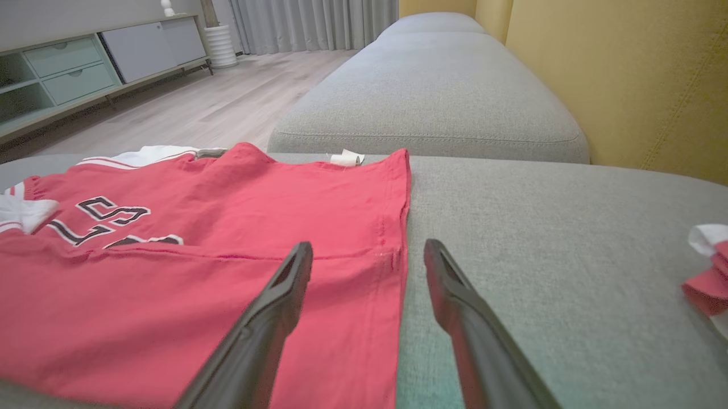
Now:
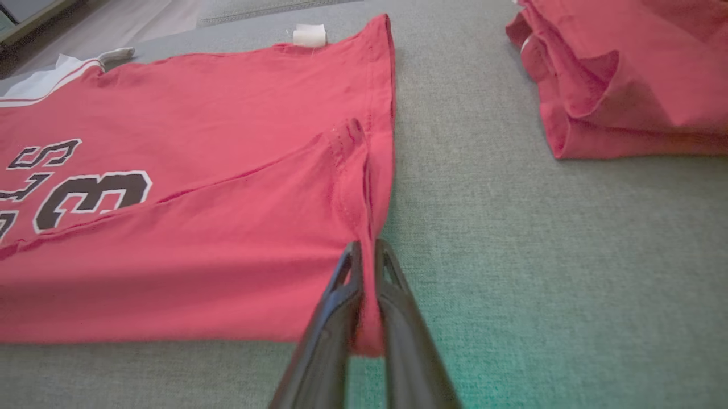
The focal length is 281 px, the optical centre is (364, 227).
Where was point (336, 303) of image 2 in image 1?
on the gripper
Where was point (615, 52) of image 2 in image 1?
out of view
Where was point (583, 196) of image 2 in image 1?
out of view
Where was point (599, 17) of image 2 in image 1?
out of view
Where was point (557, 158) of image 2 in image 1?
out of view
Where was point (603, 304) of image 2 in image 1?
out of view
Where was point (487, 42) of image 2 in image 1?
[652, 291]
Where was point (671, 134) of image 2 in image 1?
out of view
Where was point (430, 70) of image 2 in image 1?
[585, 339]
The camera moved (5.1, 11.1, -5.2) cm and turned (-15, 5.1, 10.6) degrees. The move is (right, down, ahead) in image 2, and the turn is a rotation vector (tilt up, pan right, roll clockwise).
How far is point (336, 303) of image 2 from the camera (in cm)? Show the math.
Same point in image 1: it moves with the camera, so can't triangulate
Estimated depth ≈ 7.7 cm
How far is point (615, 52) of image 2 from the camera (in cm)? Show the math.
Same point in image 1: out of view, so can't triangulate
Estimated depth ≈ 11.8 cm
